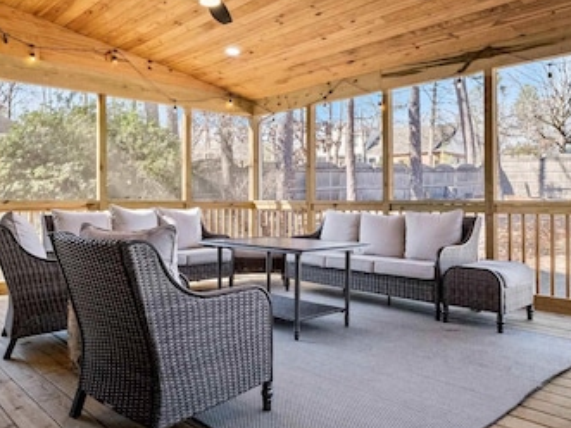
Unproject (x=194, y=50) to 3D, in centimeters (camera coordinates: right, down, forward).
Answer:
(-114, -202, 591)

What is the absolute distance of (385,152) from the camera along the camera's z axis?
19.5 feet

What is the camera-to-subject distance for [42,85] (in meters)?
5.48

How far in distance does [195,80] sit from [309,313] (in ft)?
13.9

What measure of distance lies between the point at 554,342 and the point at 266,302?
7.91ft

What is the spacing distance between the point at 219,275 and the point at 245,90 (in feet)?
10.7

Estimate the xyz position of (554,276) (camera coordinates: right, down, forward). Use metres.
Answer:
(2.49, 0.57, 4.79)

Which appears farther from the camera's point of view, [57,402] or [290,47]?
[290,47]

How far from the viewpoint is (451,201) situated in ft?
17.7

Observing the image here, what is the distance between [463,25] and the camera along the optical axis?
463 centimetres

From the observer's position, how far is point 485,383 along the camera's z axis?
2.87 meters

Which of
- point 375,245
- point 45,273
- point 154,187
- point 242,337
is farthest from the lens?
point 154,187

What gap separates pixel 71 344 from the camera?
297 cm

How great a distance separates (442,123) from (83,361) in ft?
14.7

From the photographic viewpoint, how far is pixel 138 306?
1896 mm

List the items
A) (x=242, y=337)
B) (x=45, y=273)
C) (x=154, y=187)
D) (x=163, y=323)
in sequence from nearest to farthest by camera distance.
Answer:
(x=163, y=323) → (x=242, y=337) → (x=45, y=273) → (x=154, y=187)

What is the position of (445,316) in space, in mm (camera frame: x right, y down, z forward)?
(1320, 838, 4246)

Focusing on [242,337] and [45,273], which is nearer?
[242,337]

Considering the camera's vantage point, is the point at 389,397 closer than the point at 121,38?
Yes

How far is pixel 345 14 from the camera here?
4709 millimetres

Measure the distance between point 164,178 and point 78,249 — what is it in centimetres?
471

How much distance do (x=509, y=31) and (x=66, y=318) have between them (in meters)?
4.55

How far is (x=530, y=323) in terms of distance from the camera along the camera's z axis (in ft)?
13.9
